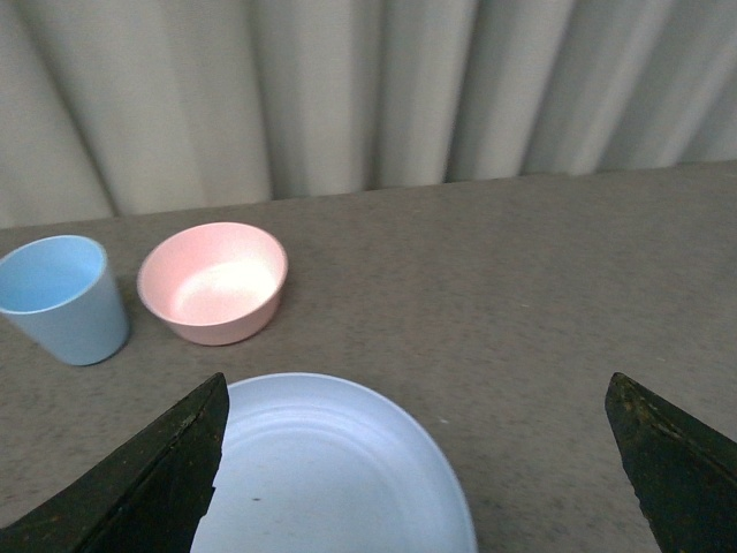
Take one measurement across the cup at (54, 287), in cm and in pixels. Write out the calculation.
Real size: about 10.2 cm
Edge pixels: (39, 240), (80, 365)
Size in pixels = sqrt((80 - 39)^2 + (365 - 240)^2) = 132 px
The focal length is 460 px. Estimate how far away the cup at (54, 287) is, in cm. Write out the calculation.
Depth = focal length * real size / size in pixels = 460 * 10.2 / 132 = 35.5 cm
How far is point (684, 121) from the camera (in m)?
0.571
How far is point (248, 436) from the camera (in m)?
0.319
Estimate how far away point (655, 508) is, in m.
0.085
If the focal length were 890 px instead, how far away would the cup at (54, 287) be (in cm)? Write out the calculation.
Depth = focal length * real size / size in pixels = 890 * 10.2 / 132 = 68.8 cm
